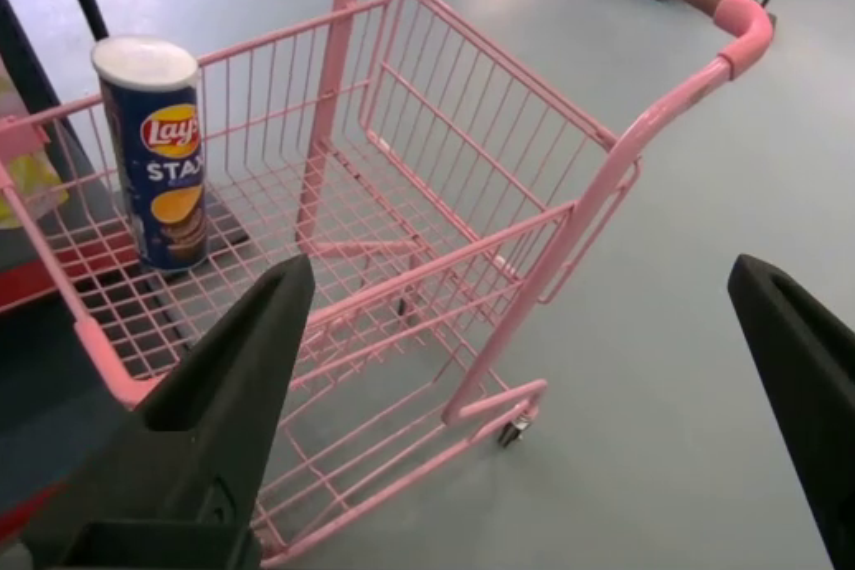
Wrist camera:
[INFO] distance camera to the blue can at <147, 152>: 43 centimetres.
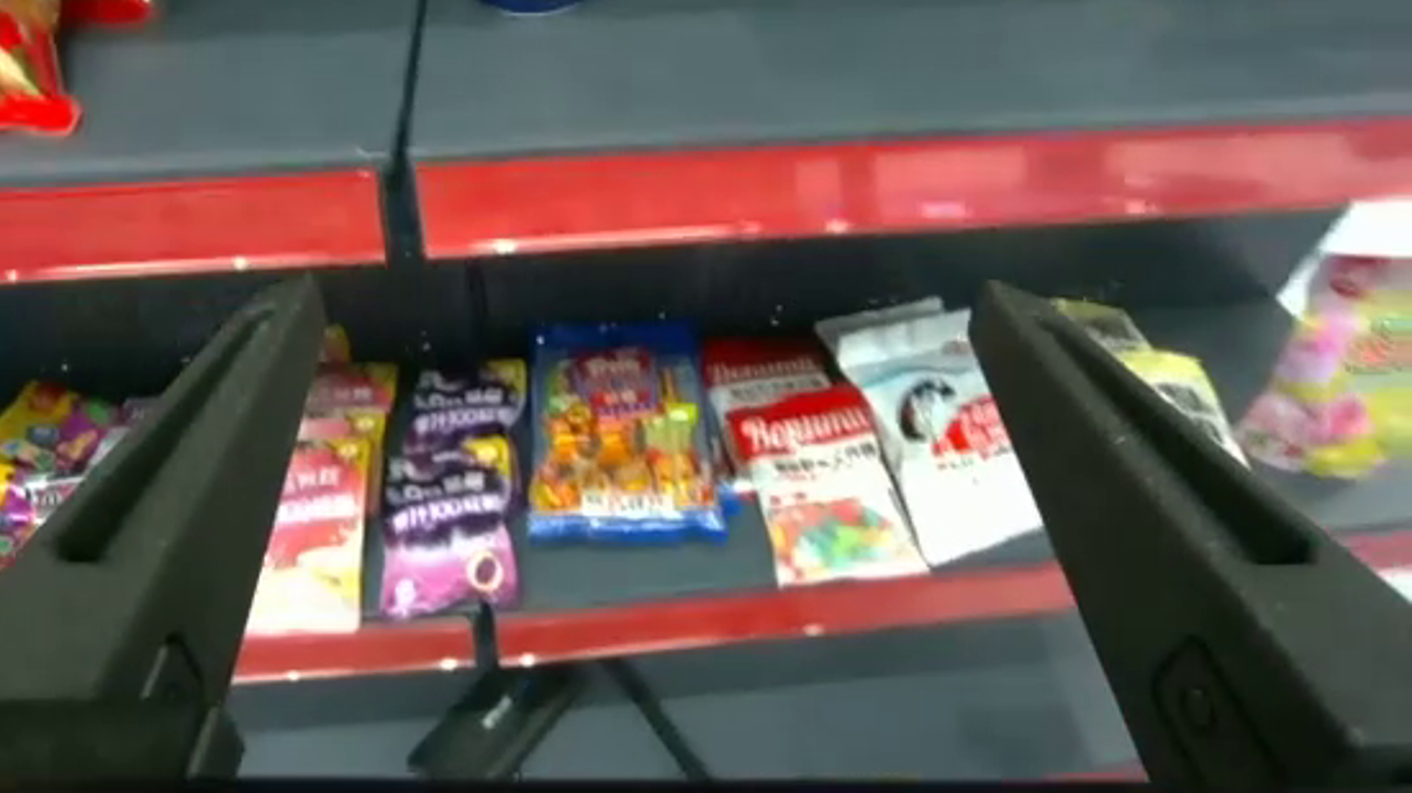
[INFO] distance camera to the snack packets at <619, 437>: 72 centimetres.
